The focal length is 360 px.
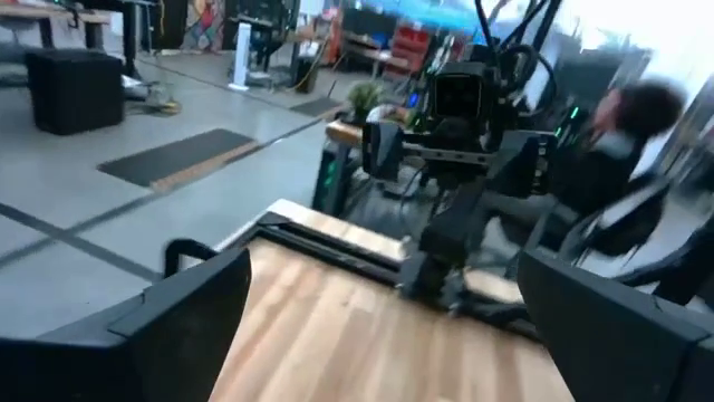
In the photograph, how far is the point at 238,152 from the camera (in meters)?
3.329

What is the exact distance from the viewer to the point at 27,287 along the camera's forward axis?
1502 millimetres

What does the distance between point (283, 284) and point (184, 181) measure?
2.306 metres

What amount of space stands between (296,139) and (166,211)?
6.581 feet

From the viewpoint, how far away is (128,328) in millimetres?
60

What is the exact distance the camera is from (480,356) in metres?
0.608

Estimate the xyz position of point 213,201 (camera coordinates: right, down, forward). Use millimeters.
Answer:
(-1002, -17, 2481)

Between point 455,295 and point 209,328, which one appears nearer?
point 209,328

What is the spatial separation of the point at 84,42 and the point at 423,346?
417.0 cm

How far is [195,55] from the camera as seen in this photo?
6.038m

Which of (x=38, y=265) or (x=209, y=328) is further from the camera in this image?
(x=38, y=265)

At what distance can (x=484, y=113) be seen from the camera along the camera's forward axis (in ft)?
1.188

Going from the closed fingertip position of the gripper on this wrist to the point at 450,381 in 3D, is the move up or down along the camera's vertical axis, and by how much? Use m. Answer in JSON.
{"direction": "down", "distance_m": 0.251}

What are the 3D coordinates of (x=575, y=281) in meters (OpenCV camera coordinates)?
(0.050, 0.018, 0.083)

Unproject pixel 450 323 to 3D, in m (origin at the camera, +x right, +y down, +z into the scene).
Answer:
(0.167, 0.220, 0.665)

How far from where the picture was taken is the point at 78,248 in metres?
1.778

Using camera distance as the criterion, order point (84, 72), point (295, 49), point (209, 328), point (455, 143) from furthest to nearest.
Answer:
point (295, 49), point (84, 72), point (455, 143), point (209, 328)

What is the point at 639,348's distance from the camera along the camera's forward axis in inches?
2.62

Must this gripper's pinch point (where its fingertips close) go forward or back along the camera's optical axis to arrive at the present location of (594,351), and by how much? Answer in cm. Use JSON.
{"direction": "back", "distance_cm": 3.2}

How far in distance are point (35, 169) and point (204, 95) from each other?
2642 mm

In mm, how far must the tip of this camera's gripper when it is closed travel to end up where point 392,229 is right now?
2364

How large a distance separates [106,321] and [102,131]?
3.694m

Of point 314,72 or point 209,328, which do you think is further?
point 314,72

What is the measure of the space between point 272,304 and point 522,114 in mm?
467

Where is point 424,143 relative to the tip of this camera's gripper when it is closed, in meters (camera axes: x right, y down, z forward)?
(0.059, -0.083, 0.273)

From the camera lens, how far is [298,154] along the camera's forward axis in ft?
11.962

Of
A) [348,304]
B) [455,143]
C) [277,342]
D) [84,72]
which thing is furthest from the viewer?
[84,72]
